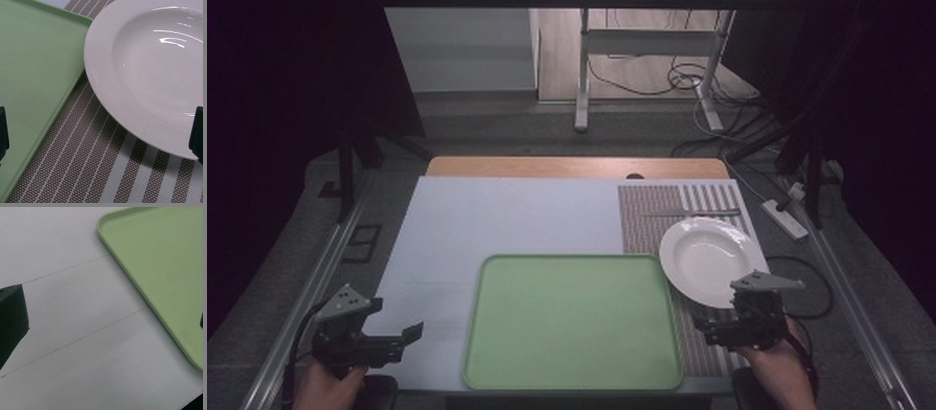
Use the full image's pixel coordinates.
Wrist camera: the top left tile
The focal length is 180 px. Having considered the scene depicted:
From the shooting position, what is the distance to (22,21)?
249mm

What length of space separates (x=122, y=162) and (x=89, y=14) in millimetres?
205

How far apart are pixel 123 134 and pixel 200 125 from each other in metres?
0.108

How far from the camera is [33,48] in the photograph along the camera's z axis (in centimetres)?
23.0

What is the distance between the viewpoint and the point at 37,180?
0.538 ft

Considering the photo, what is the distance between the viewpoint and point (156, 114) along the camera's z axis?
191 mm

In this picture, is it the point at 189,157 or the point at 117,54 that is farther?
the point at 117,54

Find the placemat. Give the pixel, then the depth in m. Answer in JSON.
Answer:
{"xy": [98, 139], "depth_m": 0.186}

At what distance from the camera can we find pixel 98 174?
0.172m

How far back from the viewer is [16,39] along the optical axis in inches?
9.23

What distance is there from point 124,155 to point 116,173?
20mm

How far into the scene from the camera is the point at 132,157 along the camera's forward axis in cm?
18.2

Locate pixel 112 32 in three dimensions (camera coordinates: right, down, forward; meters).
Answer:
(0.012, -0.078, 0.211)

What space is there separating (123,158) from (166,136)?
1.82 inches

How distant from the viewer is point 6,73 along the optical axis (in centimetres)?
21.0

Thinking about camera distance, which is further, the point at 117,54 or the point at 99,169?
the point at 117,54

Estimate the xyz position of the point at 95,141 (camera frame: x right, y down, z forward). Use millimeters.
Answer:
(-7, 40, 185)

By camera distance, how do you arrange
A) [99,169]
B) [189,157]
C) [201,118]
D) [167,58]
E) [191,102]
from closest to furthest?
[201,118]
[189,157]
[99,169]
[191,102]
[167,58]
